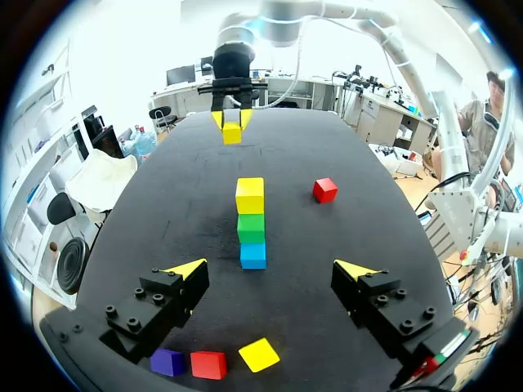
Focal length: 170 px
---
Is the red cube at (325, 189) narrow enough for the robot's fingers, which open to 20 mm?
no

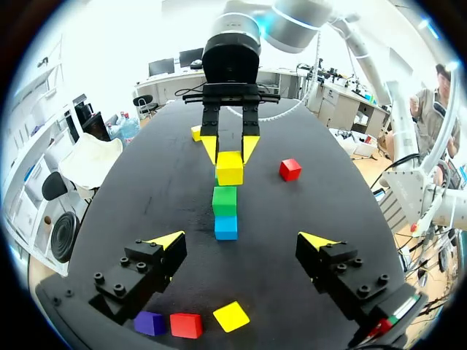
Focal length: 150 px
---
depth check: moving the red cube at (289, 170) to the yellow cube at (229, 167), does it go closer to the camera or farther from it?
closer

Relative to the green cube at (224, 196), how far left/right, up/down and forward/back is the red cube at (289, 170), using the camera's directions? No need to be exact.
right 113 mm / up 38 mm / forward 80 mm

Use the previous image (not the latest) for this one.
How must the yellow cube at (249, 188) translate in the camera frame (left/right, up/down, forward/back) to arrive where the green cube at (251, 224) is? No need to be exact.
right 2 mm / down 42 mm / forward 1 mm

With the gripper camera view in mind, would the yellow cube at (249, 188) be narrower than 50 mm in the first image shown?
yes

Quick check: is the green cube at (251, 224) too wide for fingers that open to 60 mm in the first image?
no

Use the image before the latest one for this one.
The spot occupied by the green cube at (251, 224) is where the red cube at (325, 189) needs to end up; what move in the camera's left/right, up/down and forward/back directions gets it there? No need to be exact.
left 115 mm / down 45 mm / back 84 mm

